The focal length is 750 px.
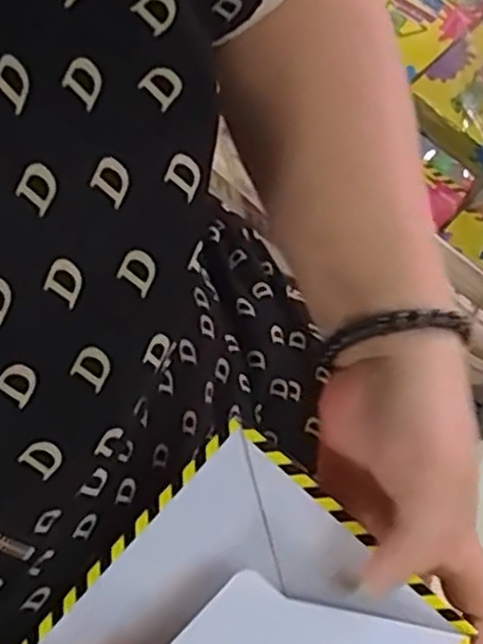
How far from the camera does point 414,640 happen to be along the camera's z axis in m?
0.27

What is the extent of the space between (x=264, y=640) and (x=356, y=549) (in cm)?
5.1

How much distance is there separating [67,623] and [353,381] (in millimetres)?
151

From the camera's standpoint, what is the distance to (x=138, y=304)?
0.25m

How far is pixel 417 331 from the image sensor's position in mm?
290

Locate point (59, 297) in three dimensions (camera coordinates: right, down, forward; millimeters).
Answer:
(-54, -7, 236)

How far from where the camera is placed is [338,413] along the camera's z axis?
1.019 ft

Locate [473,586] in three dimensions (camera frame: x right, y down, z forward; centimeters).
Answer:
(9.5, 10.8, 29.2)

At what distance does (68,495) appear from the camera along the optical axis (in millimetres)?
254

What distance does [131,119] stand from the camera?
9.38 inches

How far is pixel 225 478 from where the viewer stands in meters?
0.31

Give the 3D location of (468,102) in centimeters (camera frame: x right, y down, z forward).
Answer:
(24.6, -23.5, 79.2)

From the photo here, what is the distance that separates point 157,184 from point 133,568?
0.16 metres

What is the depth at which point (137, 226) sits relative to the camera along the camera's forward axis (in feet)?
0.79

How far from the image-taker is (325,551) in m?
0.29
